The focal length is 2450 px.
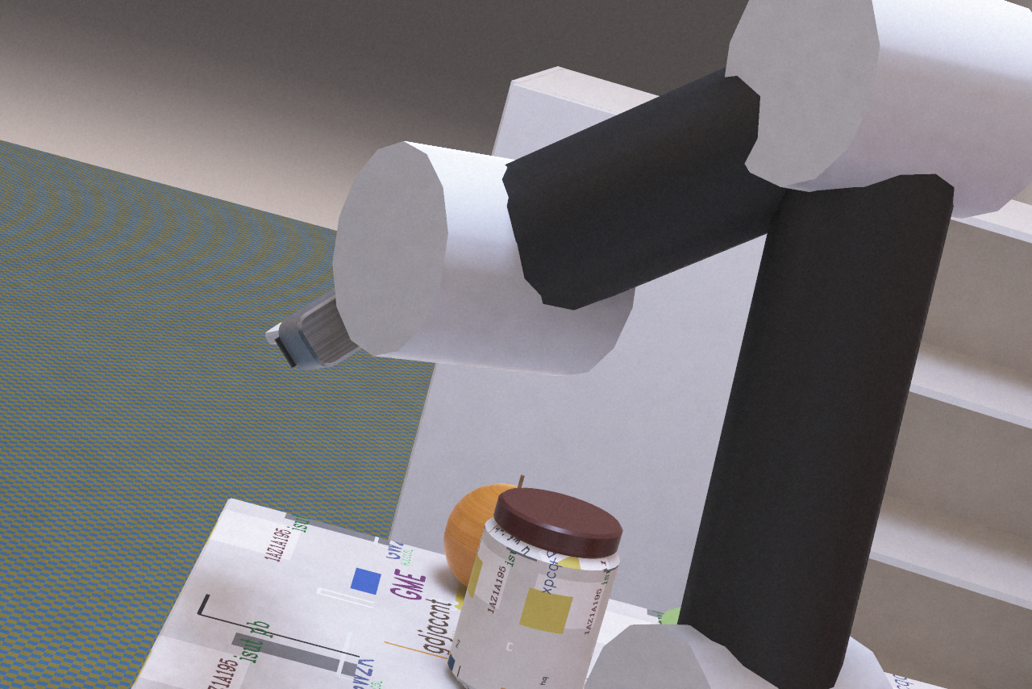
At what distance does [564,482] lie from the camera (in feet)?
7.906

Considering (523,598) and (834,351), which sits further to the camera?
(523,598)

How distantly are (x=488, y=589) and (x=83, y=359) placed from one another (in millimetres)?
2901

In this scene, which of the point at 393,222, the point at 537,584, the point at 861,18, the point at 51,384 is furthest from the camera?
the point at 51,384

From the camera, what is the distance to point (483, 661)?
140.7 centimetres

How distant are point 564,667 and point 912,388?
1.006m

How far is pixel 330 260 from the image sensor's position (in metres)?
5.534

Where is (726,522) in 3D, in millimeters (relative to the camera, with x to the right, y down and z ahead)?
(86, 73, 1004)

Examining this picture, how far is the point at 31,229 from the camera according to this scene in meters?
5.049

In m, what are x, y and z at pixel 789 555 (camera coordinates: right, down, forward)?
(0.111, 0.085, 0.991)

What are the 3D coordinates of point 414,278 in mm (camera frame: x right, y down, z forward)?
(-43, -28, 1034)

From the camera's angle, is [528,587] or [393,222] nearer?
[393,222]

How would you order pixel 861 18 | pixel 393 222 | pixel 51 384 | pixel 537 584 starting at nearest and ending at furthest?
1. pixel 861 18
2. pixel 393 222
3. pixel 537 584
4. pixel 51 384

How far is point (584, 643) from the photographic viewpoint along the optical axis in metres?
1.413

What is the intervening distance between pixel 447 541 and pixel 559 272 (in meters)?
0.568

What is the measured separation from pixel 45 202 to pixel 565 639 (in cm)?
409.1

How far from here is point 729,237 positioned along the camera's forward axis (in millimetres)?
1019

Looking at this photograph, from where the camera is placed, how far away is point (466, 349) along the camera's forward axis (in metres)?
1.052

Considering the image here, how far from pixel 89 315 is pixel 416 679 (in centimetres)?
318.0

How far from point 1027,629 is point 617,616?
43.12 inches

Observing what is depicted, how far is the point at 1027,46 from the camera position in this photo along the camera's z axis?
985 millimetres

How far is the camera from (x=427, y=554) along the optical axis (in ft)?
5.395

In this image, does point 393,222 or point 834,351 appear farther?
point 393,222
